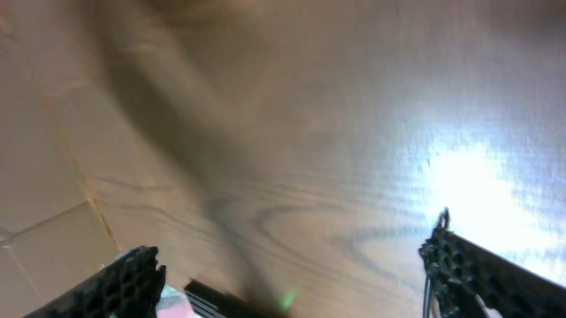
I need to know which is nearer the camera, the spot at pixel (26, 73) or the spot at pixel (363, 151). The spot at pixel (363, 151).
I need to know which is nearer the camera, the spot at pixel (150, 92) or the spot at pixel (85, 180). The spot at pixel (150, 92).
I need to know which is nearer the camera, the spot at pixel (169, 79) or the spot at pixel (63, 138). The spot at pixel (169, 79).
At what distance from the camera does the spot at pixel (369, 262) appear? 0.250m.
